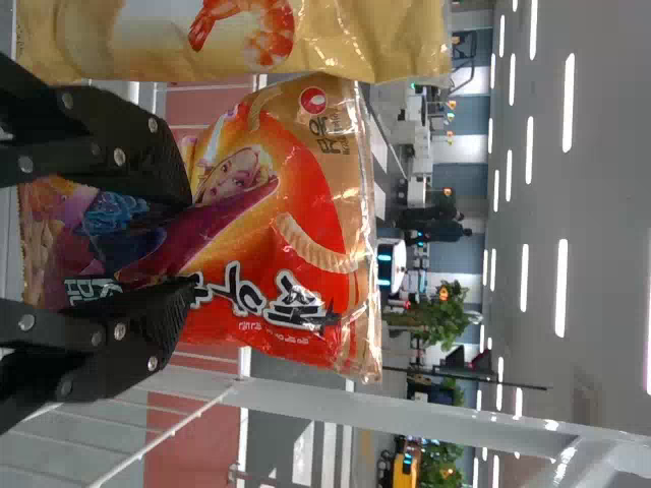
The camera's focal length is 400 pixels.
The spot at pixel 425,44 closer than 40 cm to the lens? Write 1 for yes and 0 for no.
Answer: 1
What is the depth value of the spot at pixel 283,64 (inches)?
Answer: 7.6 in
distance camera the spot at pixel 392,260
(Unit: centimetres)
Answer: 409.8 cm
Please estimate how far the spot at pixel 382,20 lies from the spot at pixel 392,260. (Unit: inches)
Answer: 156.2 in
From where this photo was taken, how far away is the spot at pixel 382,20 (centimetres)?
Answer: 18.8 cm
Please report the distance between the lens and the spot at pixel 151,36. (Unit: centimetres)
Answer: 18.8 cm
